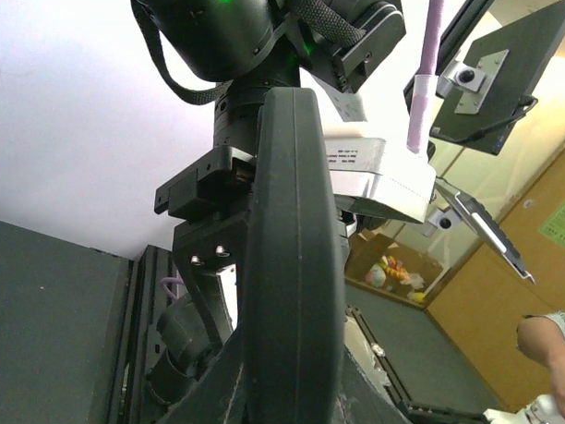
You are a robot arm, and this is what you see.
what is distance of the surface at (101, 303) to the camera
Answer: About 52.3cm.
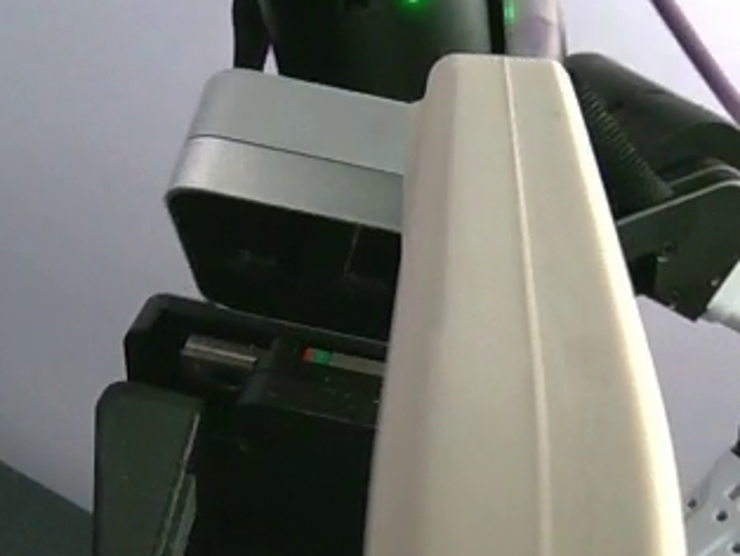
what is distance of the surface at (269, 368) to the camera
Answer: About 19.1cm.
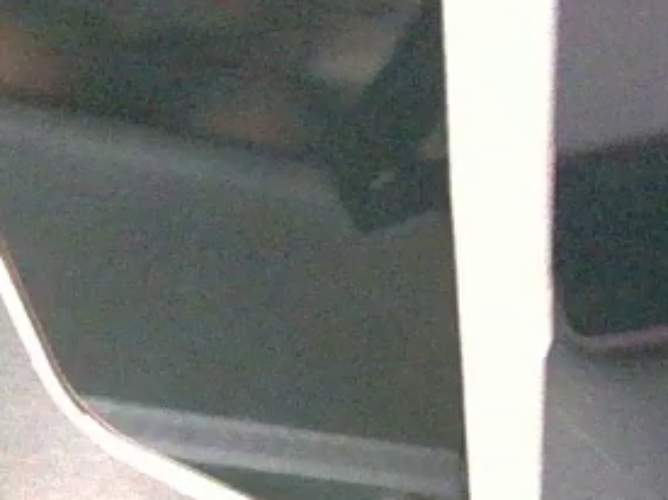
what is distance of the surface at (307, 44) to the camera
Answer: About 8.1cm.
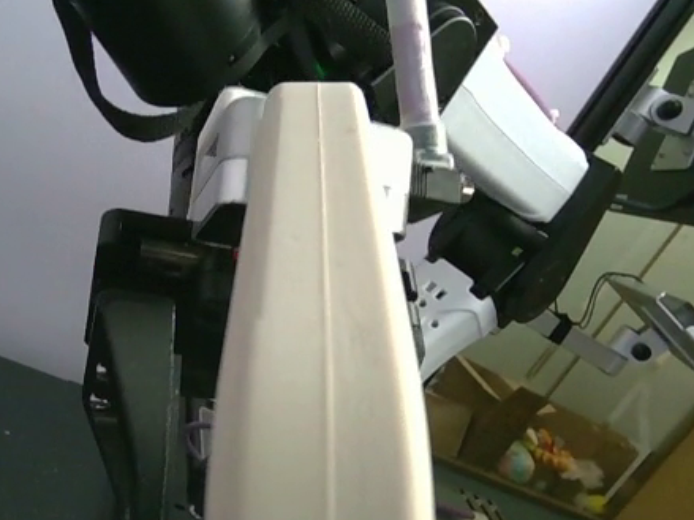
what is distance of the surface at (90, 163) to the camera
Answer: About 63.7cm.
